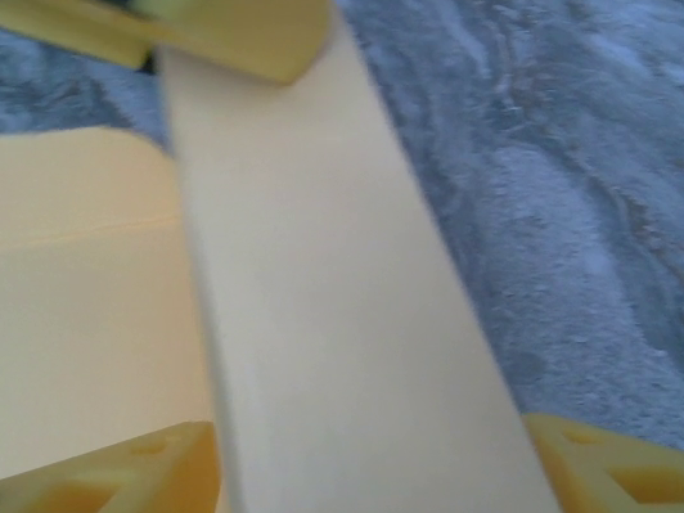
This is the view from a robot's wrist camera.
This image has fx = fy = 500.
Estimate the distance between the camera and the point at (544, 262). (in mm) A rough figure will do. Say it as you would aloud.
One hundred ninety-three millimetres.
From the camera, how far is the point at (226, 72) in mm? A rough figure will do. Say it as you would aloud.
Ninety-eight millimetres.
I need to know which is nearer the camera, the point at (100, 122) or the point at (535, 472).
The point at (535, 472).
